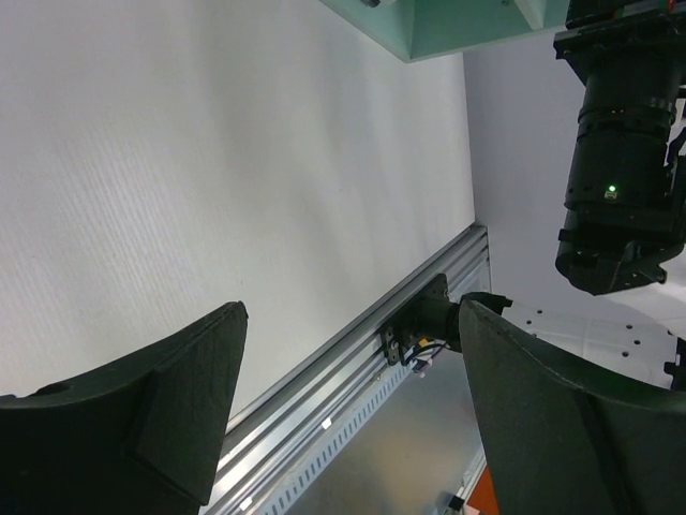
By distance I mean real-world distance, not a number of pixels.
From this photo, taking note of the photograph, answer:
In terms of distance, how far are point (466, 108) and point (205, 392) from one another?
782mm

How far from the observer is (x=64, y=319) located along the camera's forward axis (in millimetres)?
295

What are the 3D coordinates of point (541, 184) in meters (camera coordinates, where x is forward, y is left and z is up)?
(0.787, -0.365, 0.140)

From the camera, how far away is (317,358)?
1.706ft

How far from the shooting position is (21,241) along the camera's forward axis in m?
0.27

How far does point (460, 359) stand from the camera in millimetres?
860

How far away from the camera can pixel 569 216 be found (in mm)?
330

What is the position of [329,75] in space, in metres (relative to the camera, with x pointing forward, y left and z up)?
(0.479, 0.022, 0.209)

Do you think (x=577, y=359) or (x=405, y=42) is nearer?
(x=577, y=359)

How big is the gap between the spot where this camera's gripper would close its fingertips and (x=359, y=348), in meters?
0.44

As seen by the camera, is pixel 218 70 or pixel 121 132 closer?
pixel 121 132

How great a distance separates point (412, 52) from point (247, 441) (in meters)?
0.54

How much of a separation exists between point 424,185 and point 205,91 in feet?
1.32

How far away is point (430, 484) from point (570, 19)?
0.80 m

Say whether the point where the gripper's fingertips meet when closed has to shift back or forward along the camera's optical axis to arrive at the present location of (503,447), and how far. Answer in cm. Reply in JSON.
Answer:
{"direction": "back", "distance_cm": 4.7}

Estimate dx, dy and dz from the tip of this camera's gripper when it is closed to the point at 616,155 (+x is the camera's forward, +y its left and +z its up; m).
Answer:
(0.128, -0.179, 0.088)

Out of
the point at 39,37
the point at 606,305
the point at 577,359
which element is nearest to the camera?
the point at 577,359

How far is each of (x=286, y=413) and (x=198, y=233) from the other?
237 mm

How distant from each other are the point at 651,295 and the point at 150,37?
0.45 metres

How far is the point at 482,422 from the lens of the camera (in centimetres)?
12.0

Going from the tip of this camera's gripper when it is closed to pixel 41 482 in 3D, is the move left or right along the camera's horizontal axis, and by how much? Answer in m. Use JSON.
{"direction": "left", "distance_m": 0.043}

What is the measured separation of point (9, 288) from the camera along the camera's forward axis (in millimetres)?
268

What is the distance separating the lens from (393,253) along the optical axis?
625 millimetres

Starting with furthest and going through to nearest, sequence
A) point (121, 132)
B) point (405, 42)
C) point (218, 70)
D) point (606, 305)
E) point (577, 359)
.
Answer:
point (606, 305)
point (405, 42)
point (218, 70)
point (121, 132)
point (577, 359)

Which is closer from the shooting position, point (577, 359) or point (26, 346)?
point (577, 359)

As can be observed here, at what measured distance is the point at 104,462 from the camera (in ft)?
0.22

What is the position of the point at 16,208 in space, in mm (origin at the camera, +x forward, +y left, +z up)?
(267, 214, 32)
